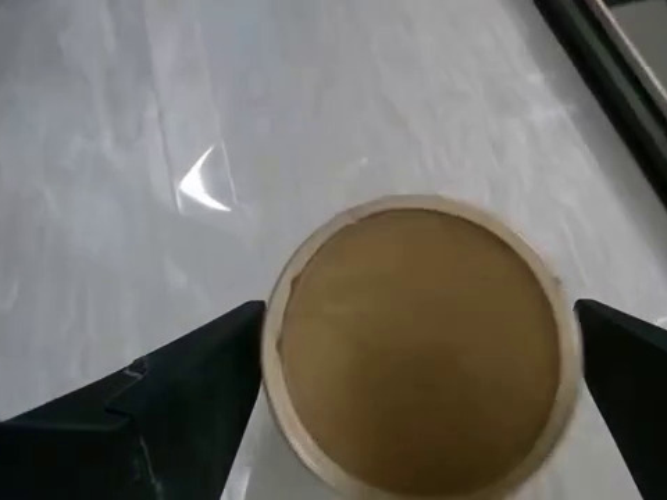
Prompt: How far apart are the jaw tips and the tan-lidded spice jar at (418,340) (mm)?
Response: 14 mm

